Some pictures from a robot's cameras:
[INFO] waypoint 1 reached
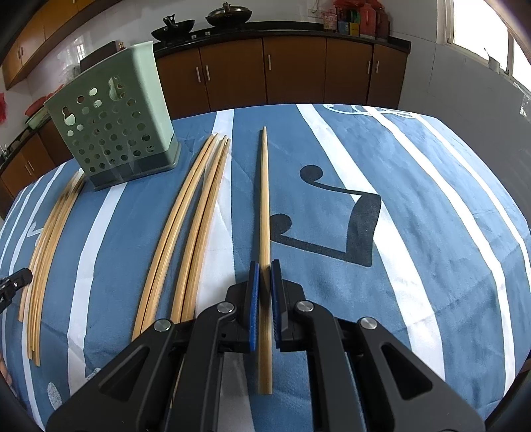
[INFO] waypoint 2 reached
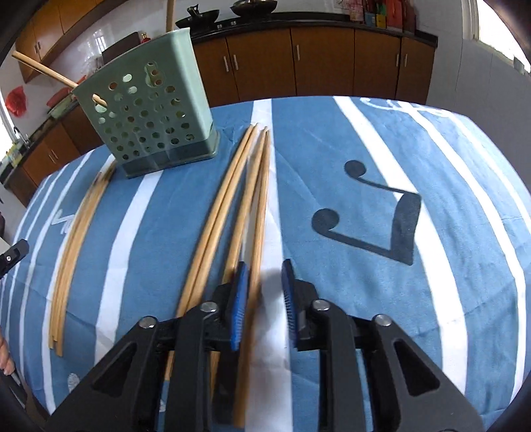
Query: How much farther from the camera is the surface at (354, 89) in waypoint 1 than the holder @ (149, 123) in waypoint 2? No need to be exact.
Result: 106 centimeters
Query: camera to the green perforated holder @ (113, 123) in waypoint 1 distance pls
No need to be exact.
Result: 15 centimeters
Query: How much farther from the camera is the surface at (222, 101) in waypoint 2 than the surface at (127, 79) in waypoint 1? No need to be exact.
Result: 110 centimeters
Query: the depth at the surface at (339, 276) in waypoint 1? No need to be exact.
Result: 13 centimeters
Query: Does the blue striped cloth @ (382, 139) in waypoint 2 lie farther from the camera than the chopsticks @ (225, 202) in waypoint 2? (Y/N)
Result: Y
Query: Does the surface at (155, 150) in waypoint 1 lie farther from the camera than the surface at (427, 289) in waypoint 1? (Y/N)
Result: Y
